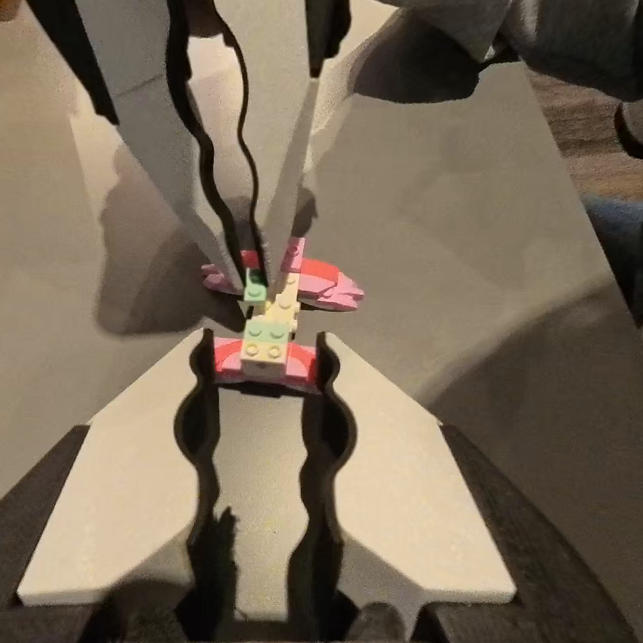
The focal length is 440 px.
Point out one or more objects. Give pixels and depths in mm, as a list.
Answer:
- pink lego model (272,312): 170 mm

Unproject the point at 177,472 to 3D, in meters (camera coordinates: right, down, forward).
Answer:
(-0.027, 0.029, 0.077)

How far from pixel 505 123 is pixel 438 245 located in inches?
3.64

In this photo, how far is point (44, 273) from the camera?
19.4 centimetres

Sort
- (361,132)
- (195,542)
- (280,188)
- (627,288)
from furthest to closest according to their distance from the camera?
(627,288) → (361,132) → (280,188) → (195,542)

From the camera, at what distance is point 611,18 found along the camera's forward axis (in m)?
0.267

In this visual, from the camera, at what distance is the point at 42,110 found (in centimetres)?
25.0

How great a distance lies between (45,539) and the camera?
0.061 m

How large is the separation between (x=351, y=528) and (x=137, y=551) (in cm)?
3.5

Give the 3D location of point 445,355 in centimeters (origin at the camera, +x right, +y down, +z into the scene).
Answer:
(5.0, 1.6, 18.7)

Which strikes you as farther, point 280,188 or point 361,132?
point 361,132

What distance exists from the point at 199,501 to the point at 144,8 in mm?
133

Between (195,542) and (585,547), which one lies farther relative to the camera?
(585,547)

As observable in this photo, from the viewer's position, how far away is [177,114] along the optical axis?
13.7 cm

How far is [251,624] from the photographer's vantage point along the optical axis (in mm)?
129

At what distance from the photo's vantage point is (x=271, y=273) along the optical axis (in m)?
0.161

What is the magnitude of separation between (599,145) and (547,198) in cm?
131.4

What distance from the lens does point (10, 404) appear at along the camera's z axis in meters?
0.160
